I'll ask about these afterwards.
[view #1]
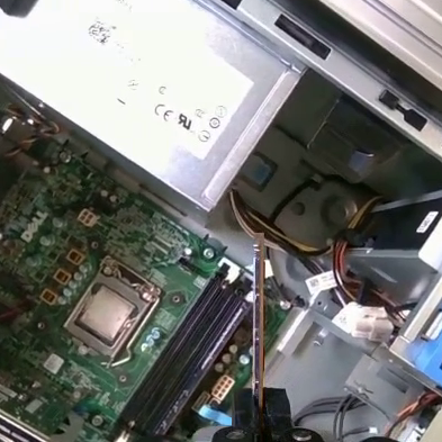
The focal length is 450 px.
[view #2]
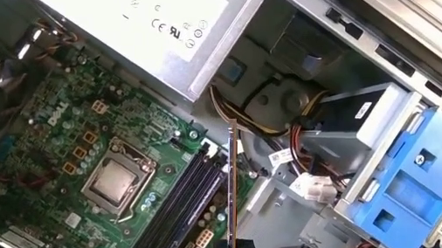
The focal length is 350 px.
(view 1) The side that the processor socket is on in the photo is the left.
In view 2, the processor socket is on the left.
